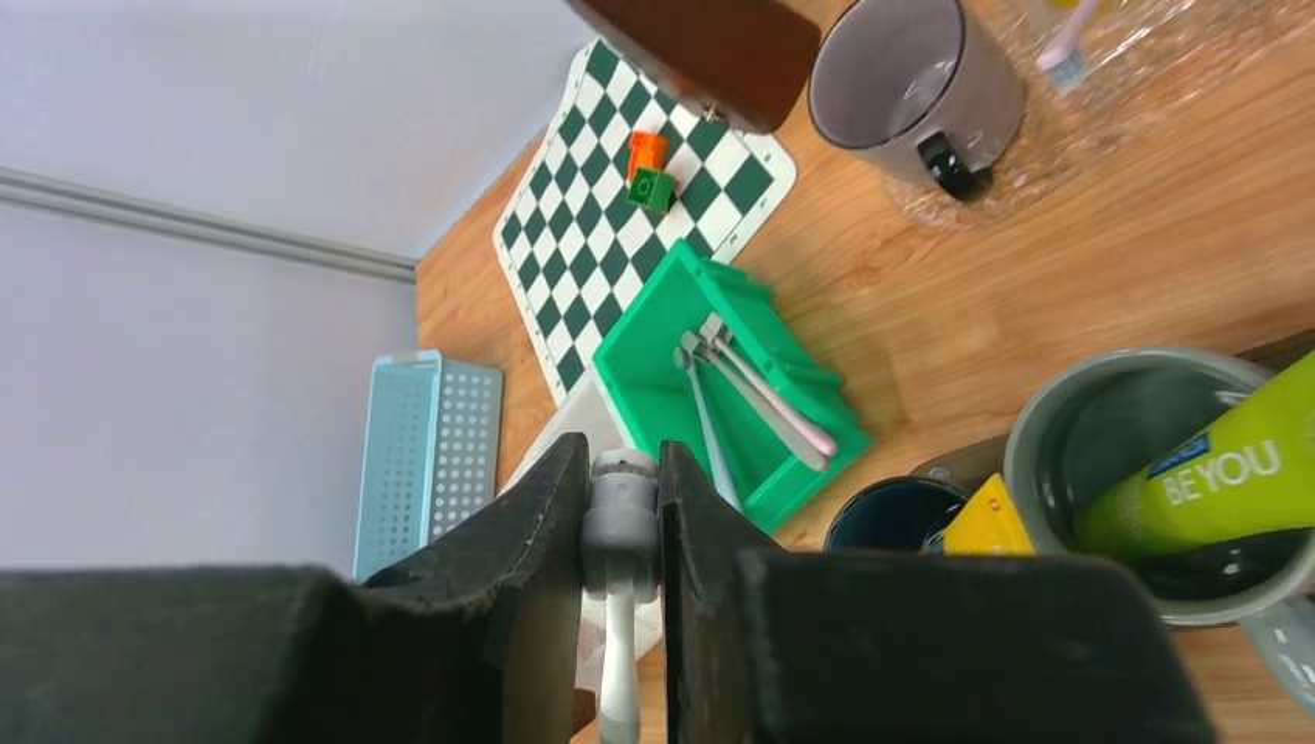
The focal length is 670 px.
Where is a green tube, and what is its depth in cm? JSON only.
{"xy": [1230, 487], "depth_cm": 19.9}
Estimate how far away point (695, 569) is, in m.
0.074
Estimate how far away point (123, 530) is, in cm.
71.8
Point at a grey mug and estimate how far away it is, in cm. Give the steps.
Position in the image: (915, 89)
Opposite edges: (825, 37), (1015, 132)
Apparent size = sqrt((1015 - 825)^2 + (132 - 37)^2) = 212 px
Actual size ≈ 11.5 cm
Distance from the camera = focal length * actual size / apparent size = 670 * 11.5 / 212 = 36.3 cm
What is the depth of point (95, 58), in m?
0.627
